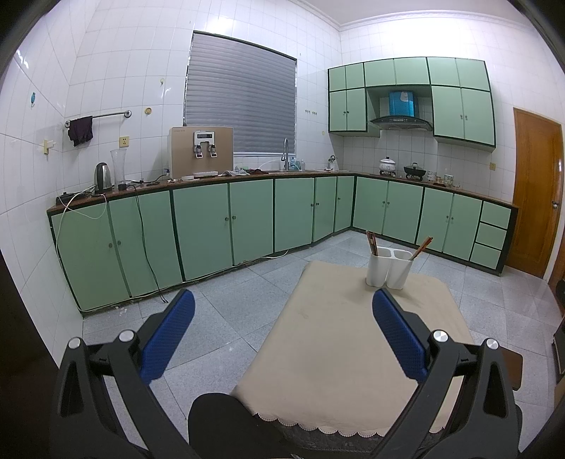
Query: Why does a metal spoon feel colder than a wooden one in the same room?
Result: Metal conducts heat away from your hand faster than wood does.
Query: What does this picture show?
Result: It shows a white-tiled kitchen with green cabinets along the walls, seen past dark gripper fingers with blue pads above a cloth-covered table.
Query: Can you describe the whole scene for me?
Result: A gripper with blue pads reaches over a table covered in a beige cloth with a scalloped edge, where a white double holder with brown-handled items stands. Behind it, green cabinets with a dark countertop run around a white-tiled kitchen, with a kettle and pots on top. There is a window with closed blinds, a range hood between the upper cabinets, and a wooden door on the right.
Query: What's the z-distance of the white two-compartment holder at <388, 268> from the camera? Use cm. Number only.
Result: 66
